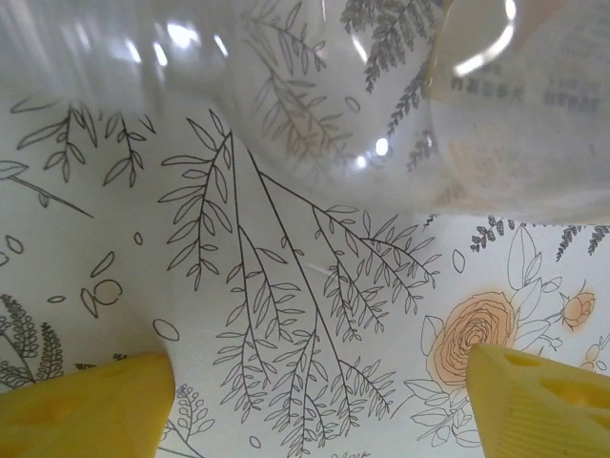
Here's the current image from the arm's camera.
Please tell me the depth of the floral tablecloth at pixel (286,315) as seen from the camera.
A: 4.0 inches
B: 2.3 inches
A
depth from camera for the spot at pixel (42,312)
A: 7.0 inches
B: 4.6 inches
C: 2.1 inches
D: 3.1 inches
D
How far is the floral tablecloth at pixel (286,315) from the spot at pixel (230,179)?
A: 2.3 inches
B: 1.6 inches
B
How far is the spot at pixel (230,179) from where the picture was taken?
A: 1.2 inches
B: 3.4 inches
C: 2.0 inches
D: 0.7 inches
B
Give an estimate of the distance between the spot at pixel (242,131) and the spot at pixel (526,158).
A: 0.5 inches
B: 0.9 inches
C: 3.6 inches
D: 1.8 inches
C
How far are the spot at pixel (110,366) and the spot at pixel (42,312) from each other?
0.7 inches.
